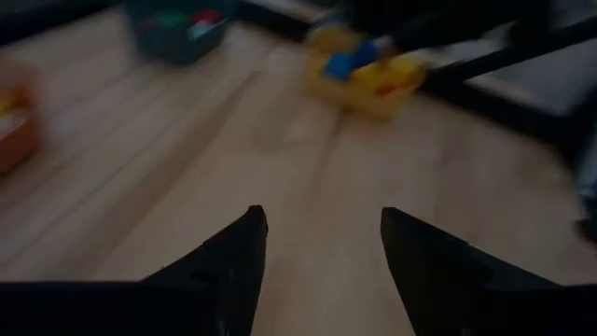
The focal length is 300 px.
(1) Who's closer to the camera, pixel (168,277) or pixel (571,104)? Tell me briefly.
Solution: Comparing how far pixel (168,277) and pixel (571,104) are from the camera, the nearer is pixel (168,277).
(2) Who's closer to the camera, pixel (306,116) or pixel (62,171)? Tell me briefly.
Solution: Comparing how far pixel (306,116) and pixel (62,171) are from the camera, the nearer is pixel (62,171).
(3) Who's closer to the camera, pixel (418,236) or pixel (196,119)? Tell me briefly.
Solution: Comparing how far pixel (418,236) and pixel (196,119) are from the camera, the nearer is pixel (418,236).
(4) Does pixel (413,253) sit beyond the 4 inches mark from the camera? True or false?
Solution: false
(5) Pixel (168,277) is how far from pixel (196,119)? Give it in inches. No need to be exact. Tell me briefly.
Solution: A straight line from pixel (196,119) to pixel (168,277) would be 12 inches long.
